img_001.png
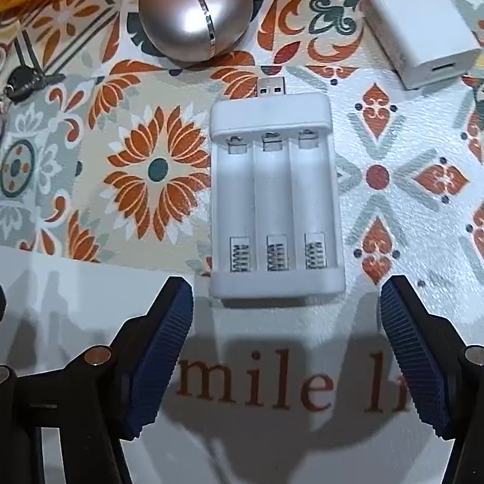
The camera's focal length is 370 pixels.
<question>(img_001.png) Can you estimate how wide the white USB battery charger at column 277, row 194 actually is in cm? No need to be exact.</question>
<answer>5</answer>
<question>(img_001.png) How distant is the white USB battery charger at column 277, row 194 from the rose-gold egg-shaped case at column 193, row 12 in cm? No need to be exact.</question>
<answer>8</answer>
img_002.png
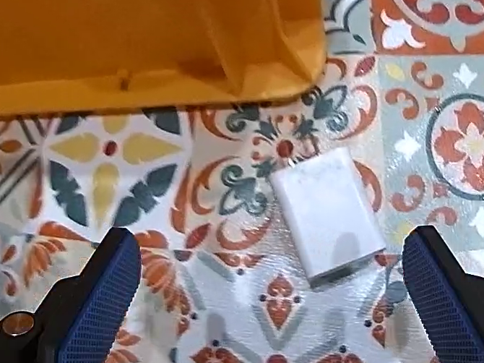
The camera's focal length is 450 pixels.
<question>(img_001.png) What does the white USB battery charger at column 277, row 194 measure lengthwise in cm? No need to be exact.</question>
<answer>8</answer>
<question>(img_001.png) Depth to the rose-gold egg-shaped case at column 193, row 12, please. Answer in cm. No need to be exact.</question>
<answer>14</answer>
